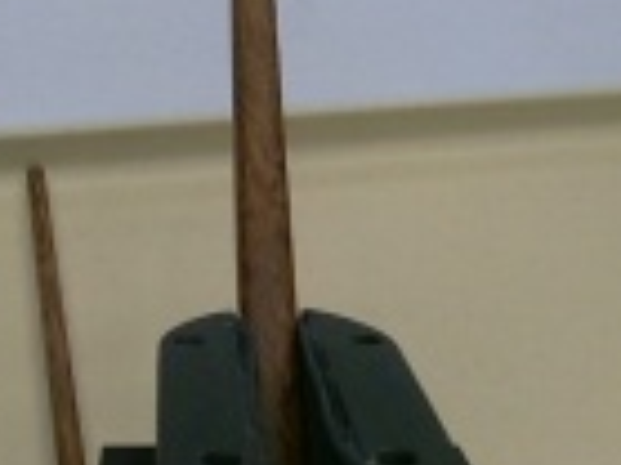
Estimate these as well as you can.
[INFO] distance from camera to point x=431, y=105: 0.276 m
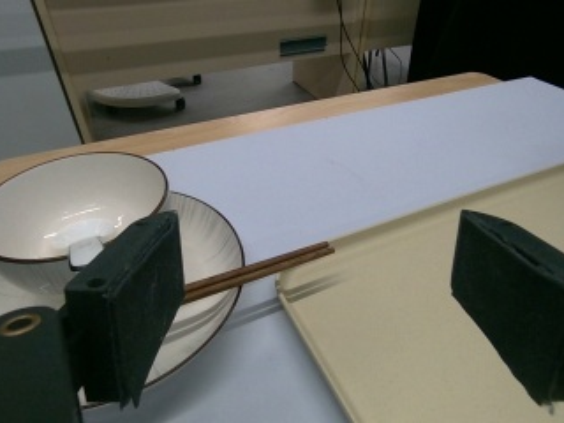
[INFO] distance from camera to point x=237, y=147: 0.439 m
